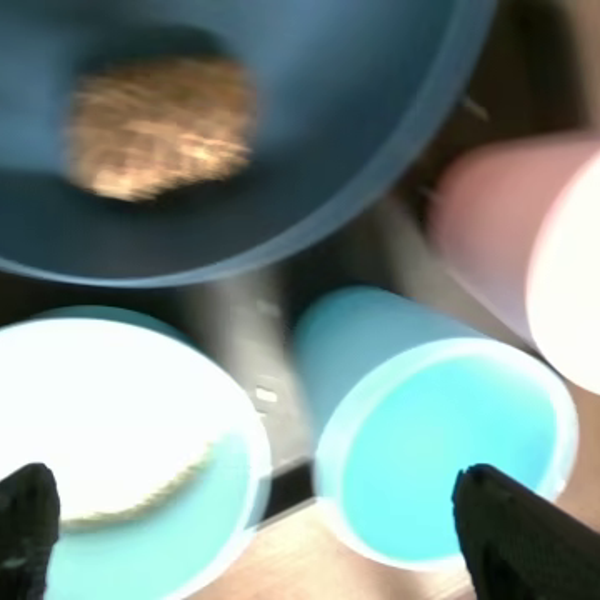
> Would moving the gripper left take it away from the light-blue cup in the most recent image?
yep
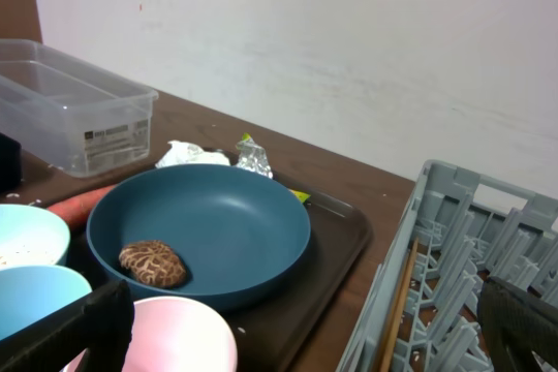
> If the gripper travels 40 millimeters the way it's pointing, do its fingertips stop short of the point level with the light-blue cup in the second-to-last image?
yep
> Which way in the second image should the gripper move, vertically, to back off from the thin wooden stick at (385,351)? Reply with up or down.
up
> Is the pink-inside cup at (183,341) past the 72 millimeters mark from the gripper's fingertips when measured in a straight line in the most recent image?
yep
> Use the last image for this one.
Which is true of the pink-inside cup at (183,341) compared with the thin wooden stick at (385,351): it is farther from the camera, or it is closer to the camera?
closer
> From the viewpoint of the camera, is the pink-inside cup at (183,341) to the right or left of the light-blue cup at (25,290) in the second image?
right
